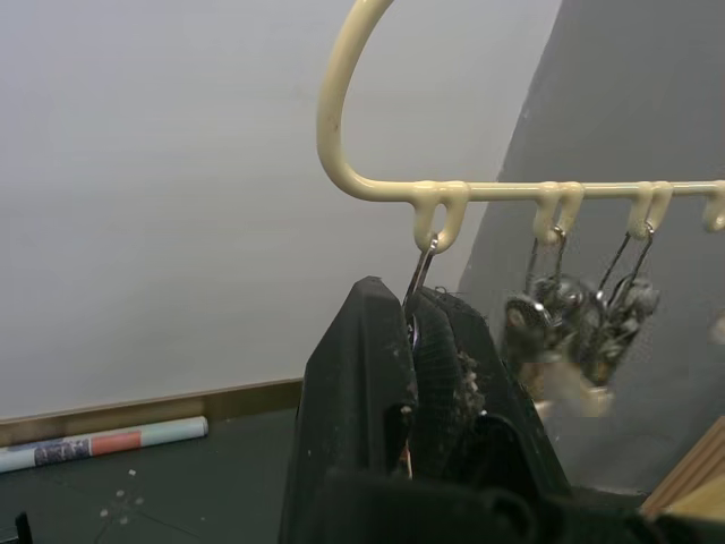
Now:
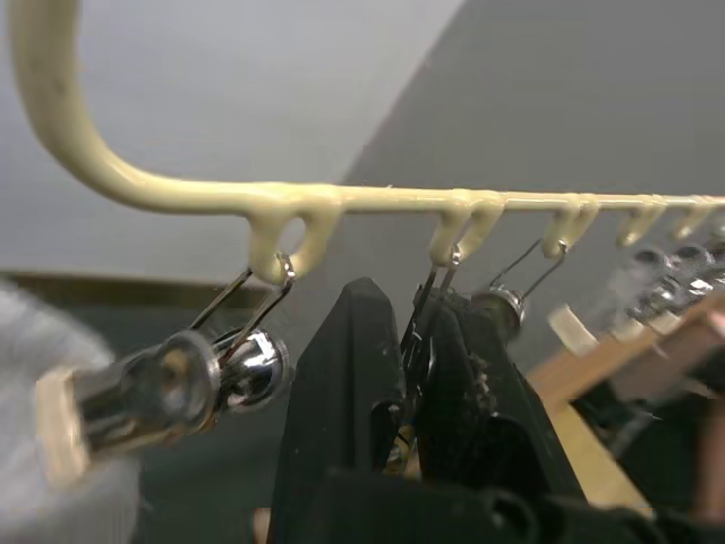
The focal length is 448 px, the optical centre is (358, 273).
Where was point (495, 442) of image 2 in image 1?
on the gripper
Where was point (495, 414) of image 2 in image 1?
on the gripper
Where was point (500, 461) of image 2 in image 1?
on the gripper
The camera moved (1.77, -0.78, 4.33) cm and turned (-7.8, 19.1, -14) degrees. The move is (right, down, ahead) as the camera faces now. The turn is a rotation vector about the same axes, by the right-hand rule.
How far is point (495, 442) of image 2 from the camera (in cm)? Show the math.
In image 1: it moves with the camera, so can't triangulate
Depth by eye ≈ 6.5 cm
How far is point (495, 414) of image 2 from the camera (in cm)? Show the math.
In image 1: it moves with the camera, so can't triangulate
Depth by eye ≈ 6.4 cm
